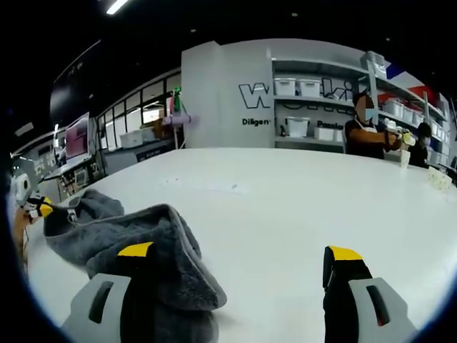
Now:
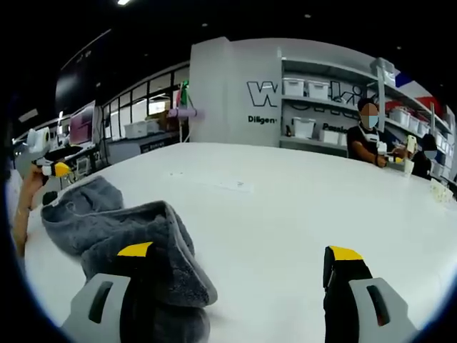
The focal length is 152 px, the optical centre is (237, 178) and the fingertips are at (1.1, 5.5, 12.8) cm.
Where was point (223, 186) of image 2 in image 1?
[220, 189]
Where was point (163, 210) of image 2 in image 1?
[167, 213]
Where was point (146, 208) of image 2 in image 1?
[149, 211]
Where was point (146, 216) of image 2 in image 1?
[150, 221]
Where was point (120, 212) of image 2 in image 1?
[124, 218]
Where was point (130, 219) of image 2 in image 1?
[134, 224]
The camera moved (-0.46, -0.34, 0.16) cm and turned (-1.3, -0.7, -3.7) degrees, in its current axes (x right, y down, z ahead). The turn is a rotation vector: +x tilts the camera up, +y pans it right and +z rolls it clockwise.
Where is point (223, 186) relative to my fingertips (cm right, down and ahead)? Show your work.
Same point in image 1: (220, 189)
Lens distortion: small
Without the rotation = (220, 189) rotated by (1.3, 0.7, 3.7) degrees = (221, 184)
Disparity in x = 221 - 223 = -2 px, too small to triangulate
Estimated depth: about 38.7 cm
Right of the camera = (x - centre x) * depth / focal length = (223 - 237) * 38.7 / 152 = -3.6 cm
Down from the camera = (y - centre y) * depth / focal length = (186 - 178) * 38.7 / 152 = 2.0 cm
Offset = (right, down, depth) - fingertips = (-3.6, 2.0, 38.7) - (1.1, 5.5, 12.8) = (-4.7, -3.5, 25.9) cm
Would closing now pinch that exact spot? no
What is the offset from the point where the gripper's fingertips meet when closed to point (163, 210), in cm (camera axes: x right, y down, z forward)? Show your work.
Same point in image 1: (167, 213)
Lens distortion: small
Without the rotation = (167, 213) rotated by (1.3, 0.7, 3.7) degrees = (168, 205)
Disparity in x = 168 - 163 = 5 px, too small to triangulate
Estimated depth: about 17.4 cm
Right of the camera: about -9.4 cm
Down from the camera: about 4.1 cm
Offset = (right, down, depth) - fingertips = (-9.4, 4.1, 17.4) - (1.1, 5.5, 12.8) = (-10.5, -1.4, 4.6) cm
Would closing now pinch that exact spot? no
